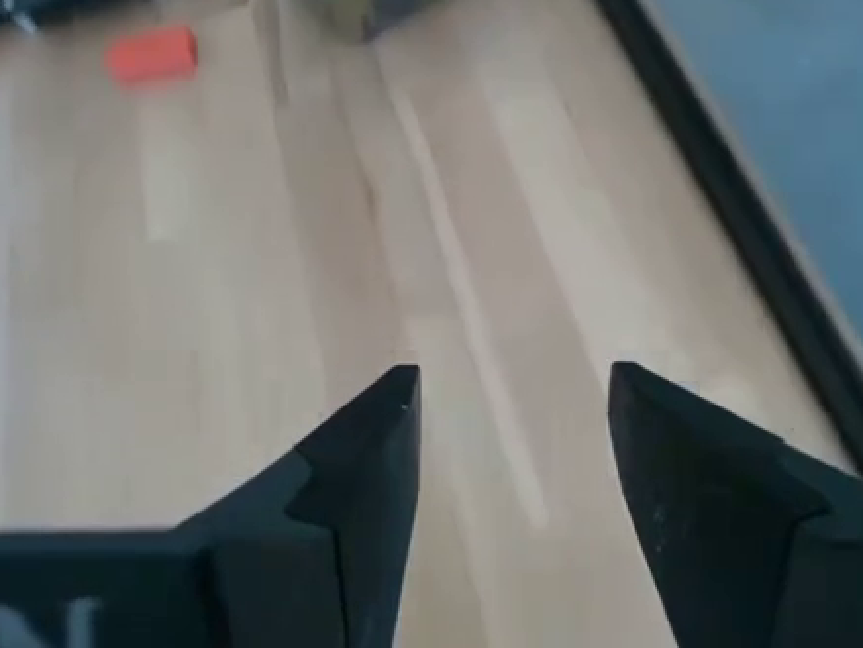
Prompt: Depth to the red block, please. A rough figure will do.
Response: 0.46 m

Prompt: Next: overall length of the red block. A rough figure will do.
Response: 0.07 m

